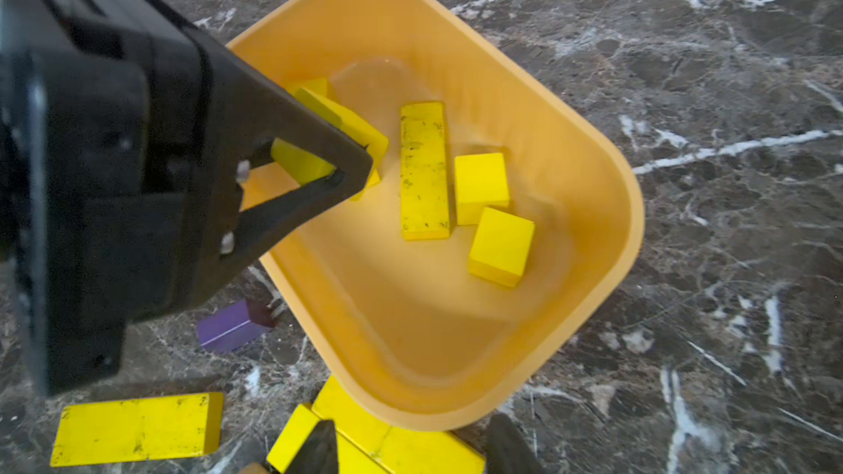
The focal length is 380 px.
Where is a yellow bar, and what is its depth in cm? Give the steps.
Location: (154, 428)
Opposite edges: (56, 436), (220, 423)
Apparent span = sqrt((220 - 56)^2 + (436 - 423)^2) = 165 px
Real span: about 9.2 cm
Distance from the camera = focal length * real span / apparent span = 380 * 9.2 / 165 = 21.2 cm
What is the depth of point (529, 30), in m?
0.298
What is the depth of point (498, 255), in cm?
20.1
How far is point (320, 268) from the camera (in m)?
0.239
